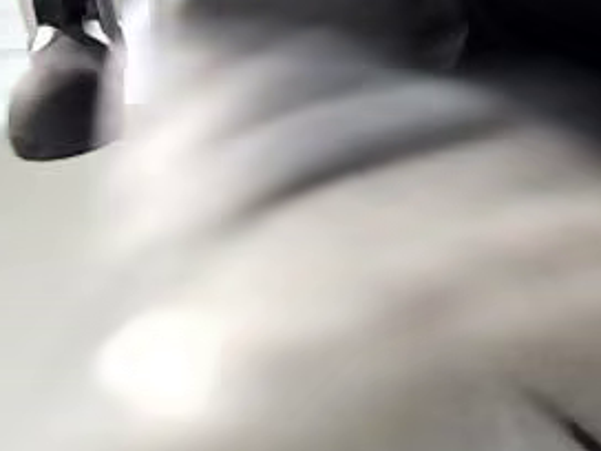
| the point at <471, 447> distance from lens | 9.2 cm |
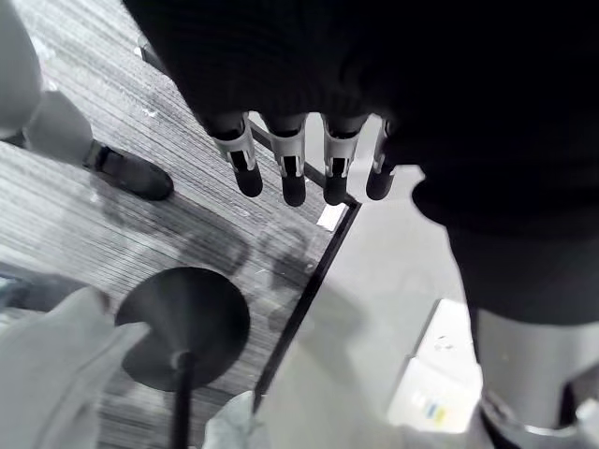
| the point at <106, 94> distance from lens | 50.0 cm |
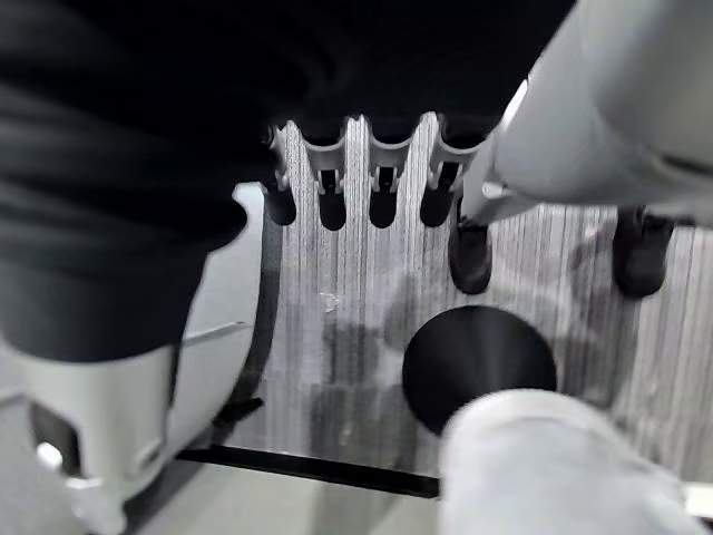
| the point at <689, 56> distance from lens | 6.6 cm |
